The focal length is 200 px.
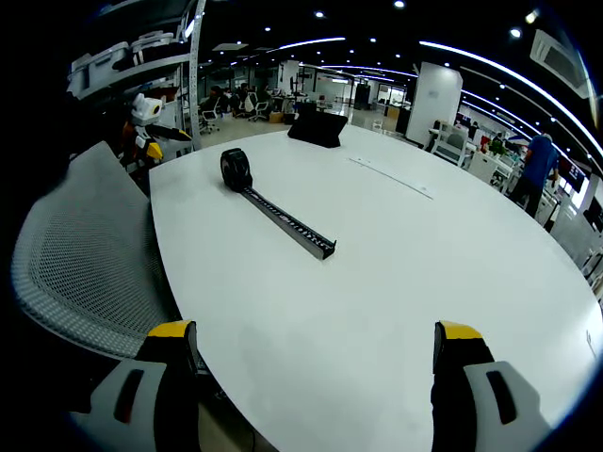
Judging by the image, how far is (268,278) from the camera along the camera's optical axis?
0.257m

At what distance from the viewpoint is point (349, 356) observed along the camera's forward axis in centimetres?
18.4

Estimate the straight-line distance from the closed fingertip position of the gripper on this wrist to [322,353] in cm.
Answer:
9.2

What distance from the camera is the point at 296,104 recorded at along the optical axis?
4432 mm

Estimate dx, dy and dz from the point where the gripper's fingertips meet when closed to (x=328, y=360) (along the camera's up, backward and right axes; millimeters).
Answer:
(-74, -55, 16)

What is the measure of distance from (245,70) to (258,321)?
23.226 ft

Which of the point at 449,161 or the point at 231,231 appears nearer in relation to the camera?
the point at 231,231

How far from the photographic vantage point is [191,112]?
87.3cm

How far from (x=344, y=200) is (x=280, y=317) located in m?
0.282

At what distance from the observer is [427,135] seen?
438.0cm

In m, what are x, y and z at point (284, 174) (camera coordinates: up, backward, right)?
(0.146, -0.494, -0.065)

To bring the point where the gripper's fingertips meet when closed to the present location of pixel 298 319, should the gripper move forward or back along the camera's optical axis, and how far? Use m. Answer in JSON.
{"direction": "forward", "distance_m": 0.091}

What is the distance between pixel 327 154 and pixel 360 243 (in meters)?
0.419

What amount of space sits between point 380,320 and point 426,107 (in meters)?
6.040

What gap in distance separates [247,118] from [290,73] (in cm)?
232.7

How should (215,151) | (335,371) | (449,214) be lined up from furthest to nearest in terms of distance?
(215,151), (449,214), (335,371)

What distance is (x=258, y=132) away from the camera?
140.45 inches

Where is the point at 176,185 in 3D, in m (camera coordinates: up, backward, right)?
(0.126, -0.442, -0.358)

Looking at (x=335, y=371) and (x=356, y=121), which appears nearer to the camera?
(x=335, y=371)

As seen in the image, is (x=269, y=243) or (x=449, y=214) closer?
(x=269, y=243)

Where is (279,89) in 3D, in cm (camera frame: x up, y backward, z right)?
(393.1, -448.7, -83.8)

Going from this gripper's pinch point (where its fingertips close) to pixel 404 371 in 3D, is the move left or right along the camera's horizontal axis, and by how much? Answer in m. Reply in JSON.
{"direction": "right", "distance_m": 0.103}

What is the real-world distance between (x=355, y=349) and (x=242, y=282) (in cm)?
16.5

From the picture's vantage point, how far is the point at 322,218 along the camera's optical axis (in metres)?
0.363

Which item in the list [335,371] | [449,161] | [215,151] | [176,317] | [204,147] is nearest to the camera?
[335,371]

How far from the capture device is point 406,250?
313mm

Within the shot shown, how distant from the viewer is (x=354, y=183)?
48.5 centimetres
